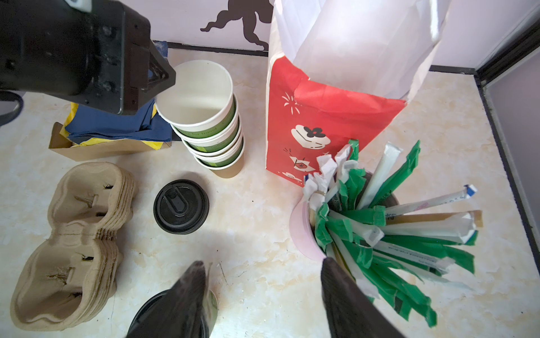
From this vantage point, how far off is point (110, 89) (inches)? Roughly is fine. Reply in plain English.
In this image, the depth of point (110, 89) is roughly 5 in.
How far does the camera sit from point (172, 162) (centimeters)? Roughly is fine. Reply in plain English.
Measured from the camera, point (172, 162) is 40 cm away.
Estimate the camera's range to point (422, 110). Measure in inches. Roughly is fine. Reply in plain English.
The camera sees point (422, 110) at a depth of 17 in.
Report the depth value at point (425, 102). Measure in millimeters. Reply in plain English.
Relative to the camera, point (425, 102) sits at a depth of 432 mm.
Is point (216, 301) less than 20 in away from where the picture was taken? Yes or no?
Yes
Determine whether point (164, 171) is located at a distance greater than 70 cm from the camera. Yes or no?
No
